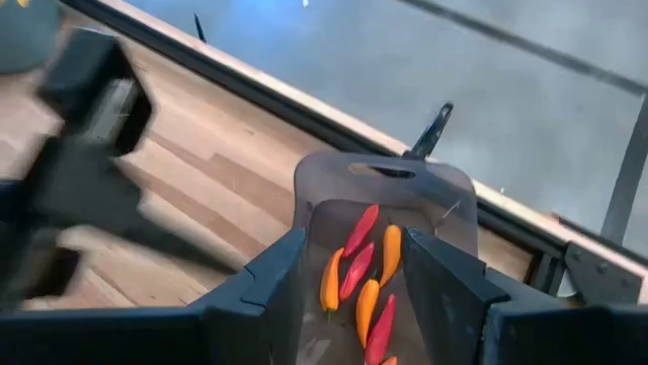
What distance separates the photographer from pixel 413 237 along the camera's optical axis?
0.308 feet

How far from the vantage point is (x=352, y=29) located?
1611mm

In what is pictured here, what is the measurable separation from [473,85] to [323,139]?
1.34m

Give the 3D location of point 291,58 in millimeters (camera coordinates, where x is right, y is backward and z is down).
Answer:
(-188, -1539, -585)

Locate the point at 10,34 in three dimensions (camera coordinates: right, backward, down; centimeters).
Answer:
(-35.5, -36.0, -16.3)

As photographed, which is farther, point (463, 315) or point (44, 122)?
point (44, 122)

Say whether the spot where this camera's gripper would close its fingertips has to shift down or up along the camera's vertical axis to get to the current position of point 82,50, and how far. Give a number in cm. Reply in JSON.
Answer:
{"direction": "up", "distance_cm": 6.8}

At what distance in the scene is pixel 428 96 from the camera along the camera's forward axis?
4.736 feet

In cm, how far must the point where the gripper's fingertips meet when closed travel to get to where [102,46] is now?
12.2

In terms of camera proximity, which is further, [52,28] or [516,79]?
[516,79]

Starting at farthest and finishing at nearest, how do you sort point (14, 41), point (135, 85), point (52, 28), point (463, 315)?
point (52, 28), point (14, 41), point (135, 85), point (463, 315)

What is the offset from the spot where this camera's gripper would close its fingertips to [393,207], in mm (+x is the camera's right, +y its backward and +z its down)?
(51, -216, 6)

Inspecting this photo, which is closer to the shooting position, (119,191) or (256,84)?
(119,191)

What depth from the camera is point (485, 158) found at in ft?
4.33

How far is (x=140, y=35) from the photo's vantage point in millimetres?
413

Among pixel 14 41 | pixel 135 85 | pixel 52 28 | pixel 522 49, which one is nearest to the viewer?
pixel 135 85

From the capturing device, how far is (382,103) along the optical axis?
1.43 m

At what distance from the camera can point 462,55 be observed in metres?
1.54

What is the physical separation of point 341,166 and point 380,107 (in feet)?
3.96

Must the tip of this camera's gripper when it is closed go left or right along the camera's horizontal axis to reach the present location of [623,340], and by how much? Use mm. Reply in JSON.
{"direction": "right", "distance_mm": 22}

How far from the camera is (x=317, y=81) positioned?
1.48 m

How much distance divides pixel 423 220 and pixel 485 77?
1414mm

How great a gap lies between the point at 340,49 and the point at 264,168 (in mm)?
1369

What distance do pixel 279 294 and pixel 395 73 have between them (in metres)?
1.55

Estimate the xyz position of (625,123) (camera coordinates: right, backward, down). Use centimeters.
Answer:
(125.9, -138.8, -25.4)

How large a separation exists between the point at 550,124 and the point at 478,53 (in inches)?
18.18

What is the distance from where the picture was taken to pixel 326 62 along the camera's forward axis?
1.53 meters
